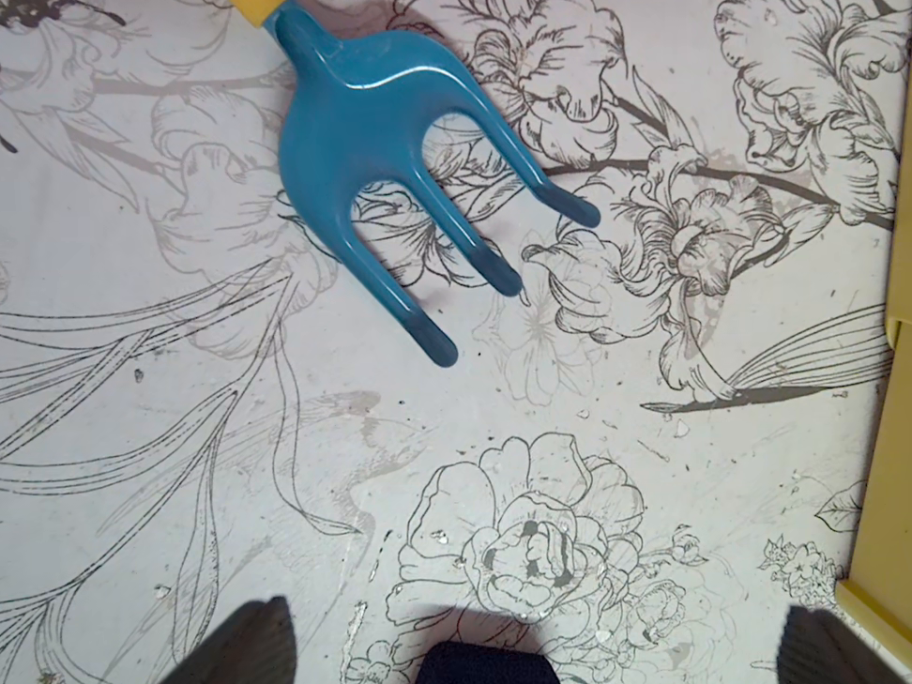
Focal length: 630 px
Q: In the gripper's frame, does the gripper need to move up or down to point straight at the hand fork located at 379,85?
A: up
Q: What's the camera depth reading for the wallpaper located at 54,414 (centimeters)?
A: around 19.6 centimeters
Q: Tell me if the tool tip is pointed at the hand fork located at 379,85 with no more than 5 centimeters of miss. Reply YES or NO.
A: NO
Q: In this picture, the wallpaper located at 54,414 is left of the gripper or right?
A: left
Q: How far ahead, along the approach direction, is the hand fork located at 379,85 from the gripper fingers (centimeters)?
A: around 14.2 centimeters
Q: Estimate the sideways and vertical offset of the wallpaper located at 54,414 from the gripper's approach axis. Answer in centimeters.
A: left by 15.1 centimeters, down by 3.4 centimeters
